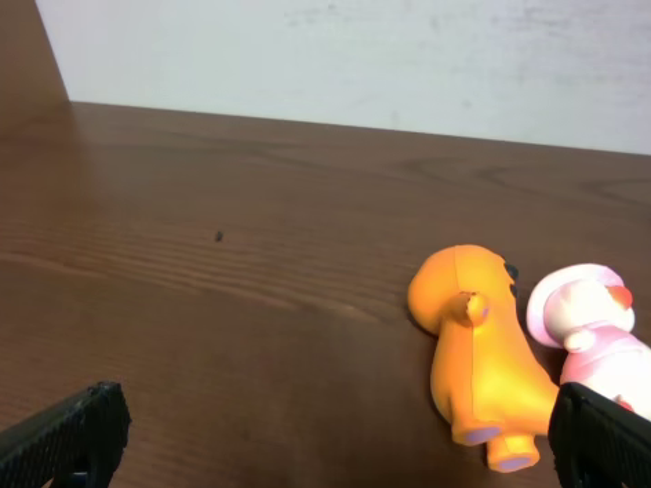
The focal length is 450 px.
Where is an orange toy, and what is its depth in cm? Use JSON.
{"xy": [495, 392], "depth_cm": 22.3}
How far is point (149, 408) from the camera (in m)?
0.27
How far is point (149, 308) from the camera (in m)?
0.33
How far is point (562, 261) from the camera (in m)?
0.39
